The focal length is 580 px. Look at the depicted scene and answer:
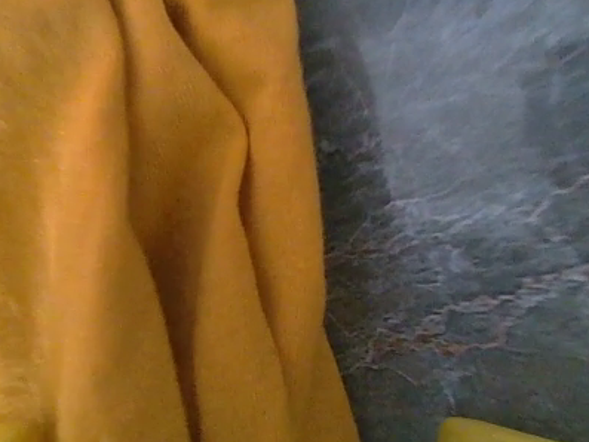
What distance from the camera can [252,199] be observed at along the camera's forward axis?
8.9 cm

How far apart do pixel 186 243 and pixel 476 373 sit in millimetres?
50

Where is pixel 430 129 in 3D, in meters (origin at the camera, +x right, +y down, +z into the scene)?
(0.021, -0.014, 0.091)

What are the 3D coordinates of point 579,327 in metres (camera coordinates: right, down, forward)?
(0.040, 0.015, 0.087)

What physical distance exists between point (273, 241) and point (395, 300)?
24 mm

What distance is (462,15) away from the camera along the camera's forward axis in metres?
0.087

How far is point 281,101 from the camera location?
8.8 centimetres

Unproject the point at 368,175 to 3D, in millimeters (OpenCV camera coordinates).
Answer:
(12, -7, 97)

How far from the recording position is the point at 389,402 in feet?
0.332

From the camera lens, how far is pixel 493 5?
0.279 feet

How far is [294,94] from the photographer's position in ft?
0.292

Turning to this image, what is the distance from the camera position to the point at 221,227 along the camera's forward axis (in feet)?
0.281

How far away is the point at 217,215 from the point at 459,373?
0.152 feet

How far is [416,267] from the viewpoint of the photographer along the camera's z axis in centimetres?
9.6

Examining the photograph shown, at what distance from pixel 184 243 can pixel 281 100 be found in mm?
26

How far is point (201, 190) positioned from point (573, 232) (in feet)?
0.174

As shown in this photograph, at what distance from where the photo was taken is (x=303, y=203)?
3.56 inches
